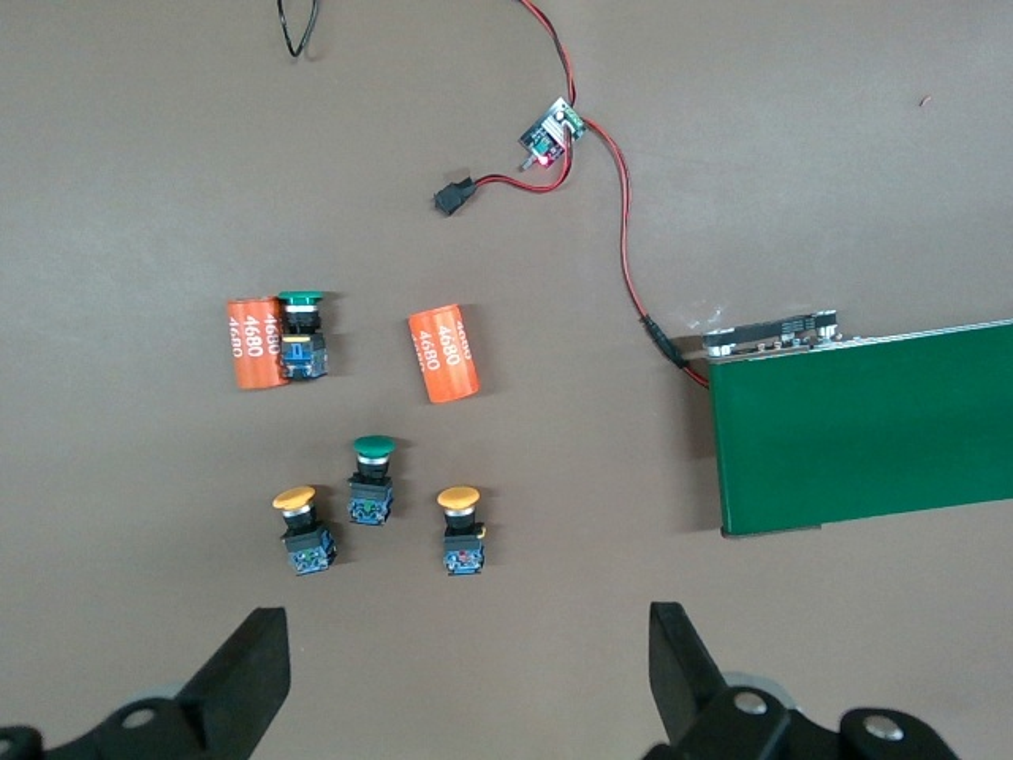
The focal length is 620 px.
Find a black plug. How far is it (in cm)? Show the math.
Location: (455, 193)
Opposite edges: (439, 208), (470, 178)
Size in pixels = √((470 − 439)² + (208 − 178)²) = 43 px
Actual size ≈ 3.8 cm
Depth = focal length × actual size / size in pixels = 620 × 3.8 / 43 = 54.8 cm
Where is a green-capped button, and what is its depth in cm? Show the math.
Location: (374, 447)
Opposite edges: (353, 447), (394, 447)
Size in pixels = 394 − 353 = 41 px
Actual size ≈ 3.7 cm
Depth = focal length × actual size / size in pixels = 620 × 3.7 / 41 = 56.0 cm
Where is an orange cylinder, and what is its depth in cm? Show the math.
Location: (440, 347)
Opposite edges: (431, 309), (456, 399)
Size in pixels = √((456 − 431)² + (399 − 309)²) = 93 px
Actual size ≈ 8.0 cm
Depth = focal length × actual size / size in pixels = 620 × 8.0 / 93 = 53.3 cm
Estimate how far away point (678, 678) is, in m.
0.122
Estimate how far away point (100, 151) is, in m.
0.548
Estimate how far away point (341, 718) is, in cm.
63.3
